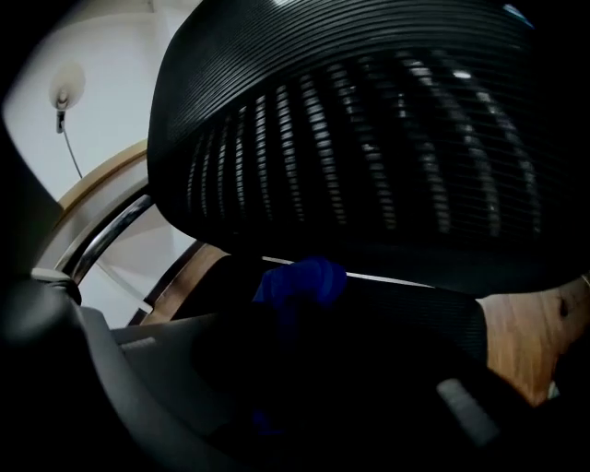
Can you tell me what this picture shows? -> It is a dim, wide-angle view of a dark chair with a ribbed back, a crumpled blue item in front of it, and a pale wall and some wood in the background.
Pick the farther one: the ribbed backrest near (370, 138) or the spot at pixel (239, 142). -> That's the spot at pixel (239, 142).
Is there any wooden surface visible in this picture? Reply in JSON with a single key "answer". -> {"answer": "yes"}
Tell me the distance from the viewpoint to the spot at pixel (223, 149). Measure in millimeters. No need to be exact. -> 111 millimeters, roughly.
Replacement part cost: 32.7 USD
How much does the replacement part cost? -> The replacement part costs 32.7 USD.
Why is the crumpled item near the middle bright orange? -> The crumpled item near the middle is actually blue, not orange.
